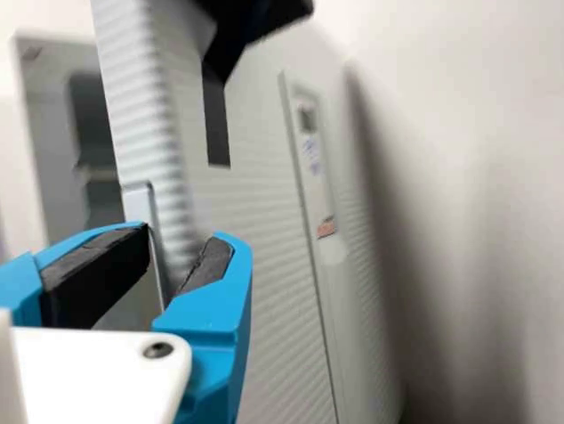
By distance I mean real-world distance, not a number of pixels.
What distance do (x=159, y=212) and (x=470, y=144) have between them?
33.6 cm

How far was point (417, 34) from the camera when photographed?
397 millimetres

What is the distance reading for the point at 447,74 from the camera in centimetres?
38.9

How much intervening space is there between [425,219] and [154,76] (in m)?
0.320

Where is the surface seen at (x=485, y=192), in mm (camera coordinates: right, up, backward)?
(191, 18, -378)

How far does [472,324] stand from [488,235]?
86 mm

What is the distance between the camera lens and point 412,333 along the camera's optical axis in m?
0.397

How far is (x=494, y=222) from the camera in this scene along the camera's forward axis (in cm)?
37.6

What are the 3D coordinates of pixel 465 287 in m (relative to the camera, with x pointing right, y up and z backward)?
(0.176, -0.072, -0.386)

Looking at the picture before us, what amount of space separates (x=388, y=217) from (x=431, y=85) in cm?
13.6

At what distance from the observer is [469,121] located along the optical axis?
382 millimetres

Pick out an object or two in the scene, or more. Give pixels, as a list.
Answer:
- door (256, 220)

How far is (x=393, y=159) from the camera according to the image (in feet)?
1.306

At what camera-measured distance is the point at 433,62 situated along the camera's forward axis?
0.393m

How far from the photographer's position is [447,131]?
0.388 meters
